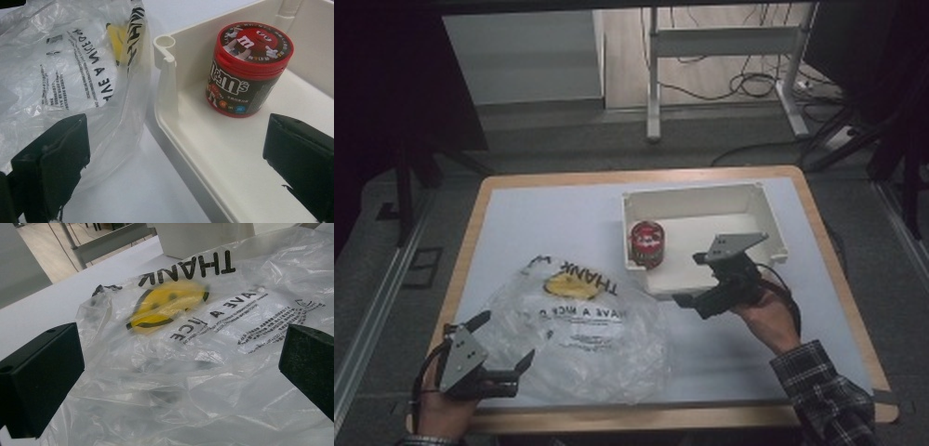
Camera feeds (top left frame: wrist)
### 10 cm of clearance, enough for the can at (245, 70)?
yes

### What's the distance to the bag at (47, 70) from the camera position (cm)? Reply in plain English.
The camera is separated from the bag at (47, 70) by 26.4 cm.

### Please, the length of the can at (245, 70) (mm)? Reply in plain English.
Based on the photo, the length of the can at (245, 70) is estimated at 94 mm.

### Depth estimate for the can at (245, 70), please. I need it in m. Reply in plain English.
The camera is separated from the can at (245, 70) by 0.165 m.

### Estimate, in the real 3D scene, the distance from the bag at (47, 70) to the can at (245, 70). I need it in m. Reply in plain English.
The distance of the bag at (47, 70) from the can at (245, 70) is about 0.241 m.

